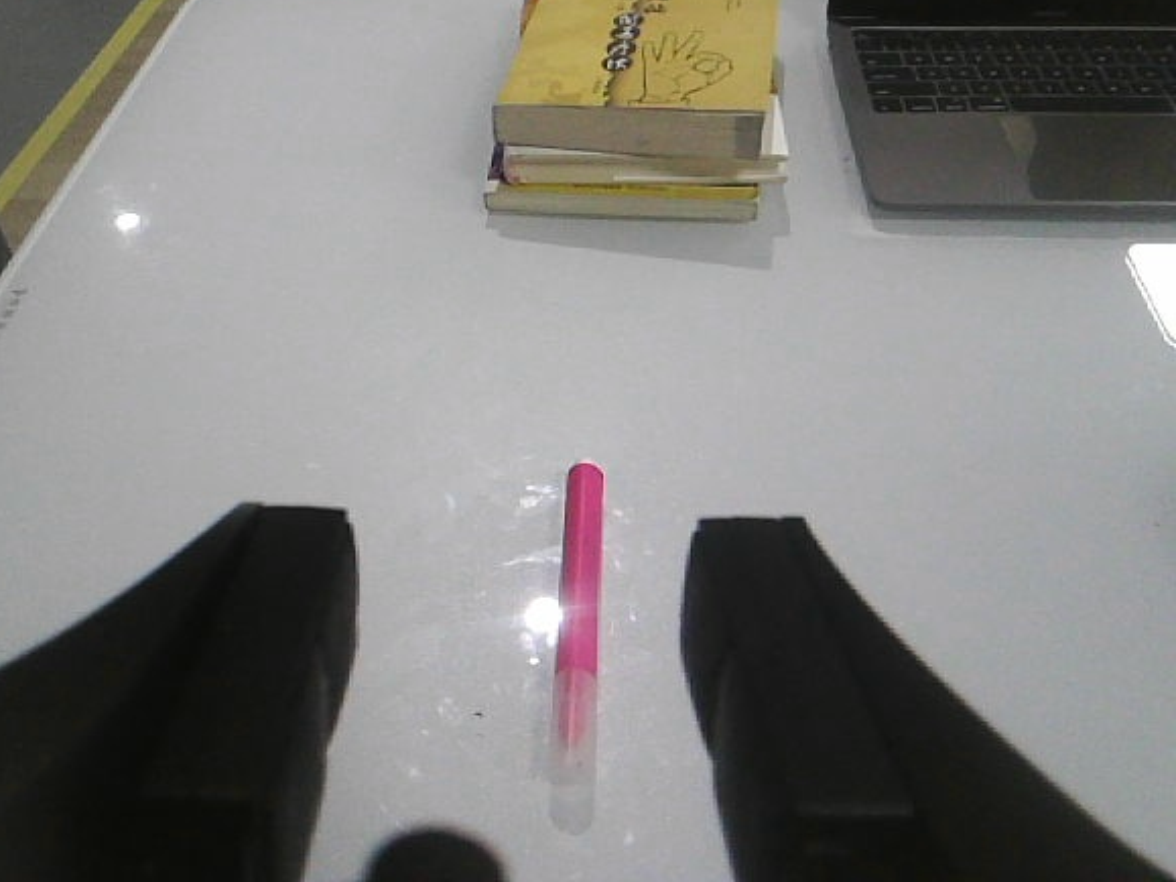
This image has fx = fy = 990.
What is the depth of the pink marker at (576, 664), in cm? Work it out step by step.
True span ≈ 12.5 cm
Edge pixels: (572, 783), (584, 462)
Span in the image = √((584 − 572)² + (783 − 462)²) = 321 px
Depth = focal length × true span ÷ span in the image = 990 × 12.5 ÷ 321 = 38.6 cm
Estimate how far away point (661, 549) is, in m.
0.409
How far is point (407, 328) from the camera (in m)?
0.509
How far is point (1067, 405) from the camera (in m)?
0.452
